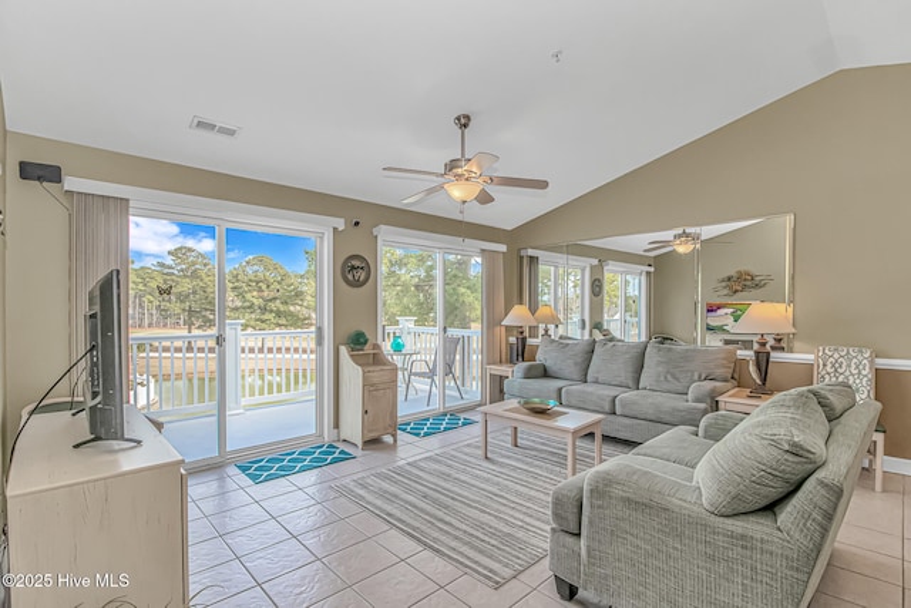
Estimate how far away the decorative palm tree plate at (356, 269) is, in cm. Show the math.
Endpoints: (356, 254), (356, 288)
True size: about 35.5 cm
Size in pixels = 288 - 254 = 34 px
Focal length: about 440 px
Depth = focal length * true size / size in pixels = 440 * 35.5 / 34 = 459.4 cm
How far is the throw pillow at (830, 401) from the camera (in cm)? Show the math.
Endpoints: (813, 385), (834, 420)
True size: about 19.7 cm
Size in pixels = sqrt((834 - 813)^2 + (420 - 385)^2) = 41 px
Depth = focal length * true size / size in pixels = 440 * 19.7 / 41 = 211.4 cm
